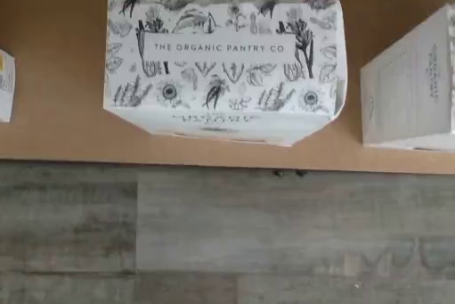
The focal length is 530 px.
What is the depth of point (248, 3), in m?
0.270
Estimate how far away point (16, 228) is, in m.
0.533
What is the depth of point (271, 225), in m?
0.510
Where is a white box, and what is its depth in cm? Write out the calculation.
Position in the image: (220, 67)
Opposite edges: (106, 63), (346, 74)
Apparent size = sqrt((346 - 106)**2 + (74 - 63)**2) = 240 px
Real size ~ 12.2 cm
Depth = focal length * real size / apparent size = 530 * 12.2 / 240 = 26.9 cm
